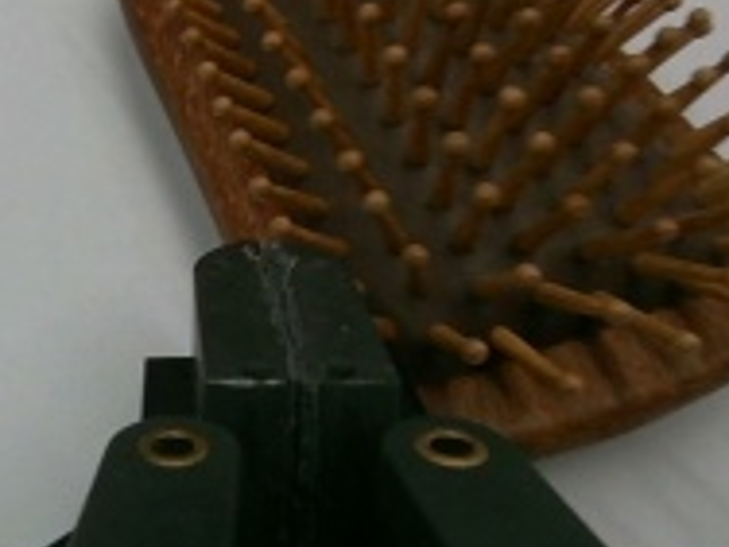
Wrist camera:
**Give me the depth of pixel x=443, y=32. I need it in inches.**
approx. 5.3 in

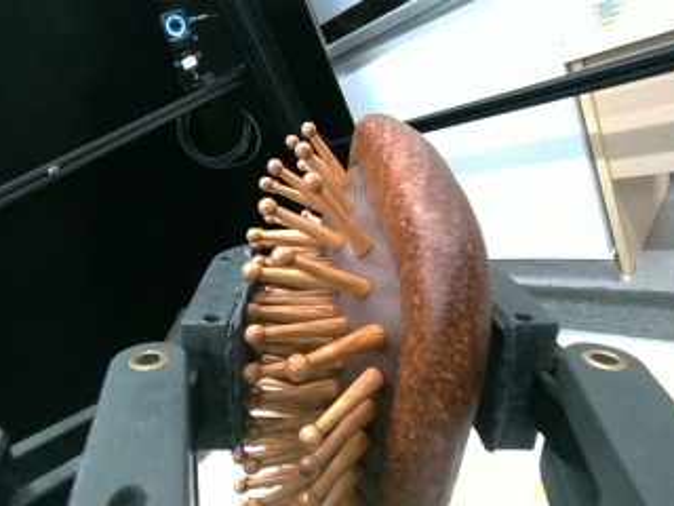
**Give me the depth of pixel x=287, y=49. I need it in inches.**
approx. 54.4 in

